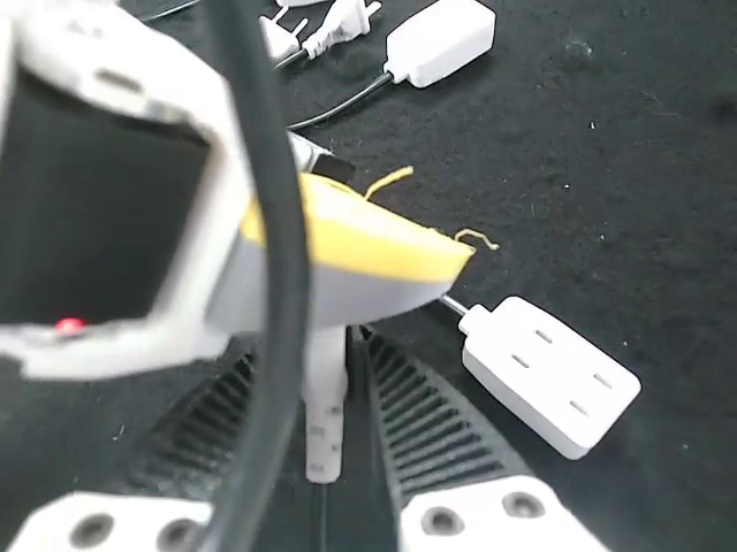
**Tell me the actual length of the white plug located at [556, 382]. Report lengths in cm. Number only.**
6

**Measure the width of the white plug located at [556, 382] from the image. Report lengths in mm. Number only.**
32

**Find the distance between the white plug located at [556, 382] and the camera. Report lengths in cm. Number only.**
16

